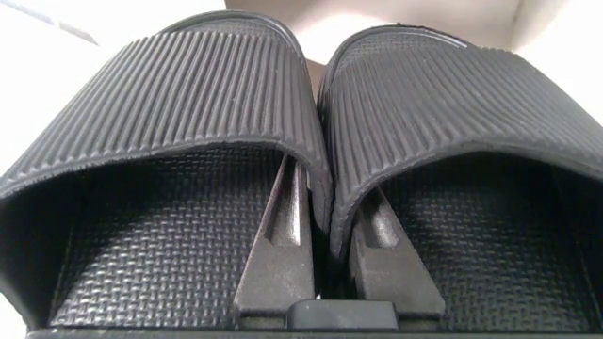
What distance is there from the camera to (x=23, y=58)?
130.7cm

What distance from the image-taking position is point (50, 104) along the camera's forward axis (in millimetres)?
1195

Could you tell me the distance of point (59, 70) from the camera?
4.160ft

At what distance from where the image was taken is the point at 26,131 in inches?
45.29

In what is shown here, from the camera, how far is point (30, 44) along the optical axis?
133.6 centimetres

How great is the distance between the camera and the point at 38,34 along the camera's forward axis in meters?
1.36
